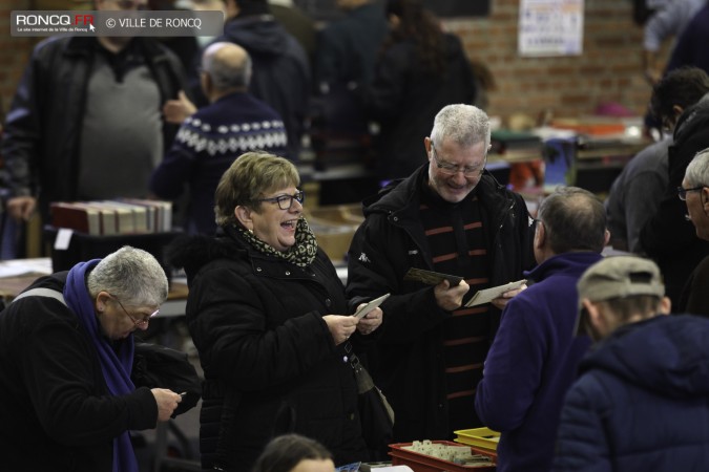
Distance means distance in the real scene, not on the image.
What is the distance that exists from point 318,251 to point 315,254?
213 millimetres

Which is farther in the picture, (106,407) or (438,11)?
(438,11)

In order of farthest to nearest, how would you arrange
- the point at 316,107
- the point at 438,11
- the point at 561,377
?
the point at 438,11 → the point at 316,107 → the point at 561,377

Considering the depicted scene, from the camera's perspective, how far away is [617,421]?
5424 mm

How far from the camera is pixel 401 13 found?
15228mm

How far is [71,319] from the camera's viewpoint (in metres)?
7.01

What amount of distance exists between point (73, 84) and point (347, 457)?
5.45 meters

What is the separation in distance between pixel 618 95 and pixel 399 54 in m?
7.39

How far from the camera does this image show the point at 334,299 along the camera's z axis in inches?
303

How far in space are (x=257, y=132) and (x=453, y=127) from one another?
3912 millimetres

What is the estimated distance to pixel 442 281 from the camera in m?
7.71

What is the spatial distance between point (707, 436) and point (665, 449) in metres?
0.12

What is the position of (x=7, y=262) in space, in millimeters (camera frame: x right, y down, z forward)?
(-1670, 129, 11732)

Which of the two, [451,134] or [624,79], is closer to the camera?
[451,134]

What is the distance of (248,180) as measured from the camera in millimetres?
7501

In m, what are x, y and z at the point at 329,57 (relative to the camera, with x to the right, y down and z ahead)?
(-0.18, -1.28, 17.41)

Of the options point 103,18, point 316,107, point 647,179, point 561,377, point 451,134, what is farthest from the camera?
point 316,107

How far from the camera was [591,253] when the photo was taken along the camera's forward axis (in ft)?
21.7

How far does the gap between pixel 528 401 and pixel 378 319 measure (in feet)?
4.16

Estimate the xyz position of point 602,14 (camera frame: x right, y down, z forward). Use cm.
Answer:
(222, -199, 2185)

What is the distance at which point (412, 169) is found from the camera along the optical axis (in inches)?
620

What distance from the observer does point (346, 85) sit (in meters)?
16.7

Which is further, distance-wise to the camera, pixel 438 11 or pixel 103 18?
pixel 438 11
